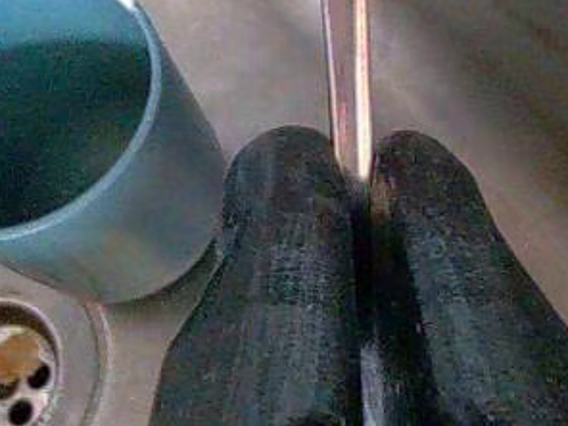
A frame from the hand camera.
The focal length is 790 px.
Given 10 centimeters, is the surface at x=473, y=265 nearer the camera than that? yes
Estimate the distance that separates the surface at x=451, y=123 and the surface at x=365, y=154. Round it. ~17 centimeters
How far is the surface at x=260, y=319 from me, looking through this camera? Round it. ~6 centimeters
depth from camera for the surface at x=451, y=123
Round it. ~26 centimeters
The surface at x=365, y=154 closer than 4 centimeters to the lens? no
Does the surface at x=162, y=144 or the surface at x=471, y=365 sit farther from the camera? the surface at x=162, y=144
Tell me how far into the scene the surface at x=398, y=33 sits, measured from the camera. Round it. ~27 centimeters
